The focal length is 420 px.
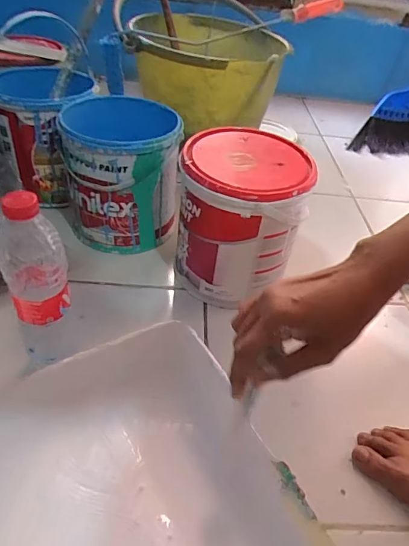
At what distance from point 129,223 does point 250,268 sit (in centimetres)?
20.9

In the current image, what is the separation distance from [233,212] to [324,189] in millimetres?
461

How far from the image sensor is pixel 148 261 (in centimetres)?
68.9

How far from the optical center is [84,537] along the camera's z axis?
0.366m

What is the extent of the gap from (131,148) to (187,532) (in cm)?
45.0

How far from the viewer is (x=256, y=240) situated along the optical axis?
53.6cm

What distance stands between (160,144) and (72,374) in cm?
32.4

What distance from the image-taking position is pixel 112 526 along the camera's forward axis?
0.375 m

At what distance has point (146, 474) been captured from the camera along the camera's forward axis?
1.355 ft

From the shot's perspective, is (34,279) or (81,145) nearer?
(34,279)

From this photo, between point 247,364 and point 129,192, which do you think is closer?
point 247,364

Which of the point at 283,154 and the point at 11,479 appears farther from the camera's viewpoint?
the point at 283,154

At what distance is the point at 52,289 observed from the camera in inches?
16.86

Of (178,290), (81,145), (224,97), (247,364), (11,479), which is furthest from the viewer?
(224,97)

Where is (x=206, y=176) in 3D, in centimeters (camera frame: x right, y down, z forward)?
(0.2, -11.7, 50.9)

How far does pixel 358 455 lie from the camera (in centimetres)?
45.6

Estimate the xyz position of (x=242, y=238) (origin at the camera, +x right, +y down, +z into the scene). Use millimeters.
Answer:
(48, -44, 533)

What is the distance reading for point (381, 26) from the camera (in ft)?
4.141

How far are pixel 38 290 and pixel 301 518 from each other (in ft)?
1.036

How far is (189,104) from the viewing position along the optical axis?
30.04 inches

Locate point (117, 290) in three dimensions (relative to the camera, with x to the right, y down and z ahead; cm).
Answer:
(-12.7, 2.5, 62.0)

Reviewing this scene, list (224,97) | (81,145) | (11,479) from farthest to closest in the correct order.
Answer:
(224,97), (81,145), (11,479)

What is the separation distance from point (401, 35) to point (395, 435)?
130.7 cm
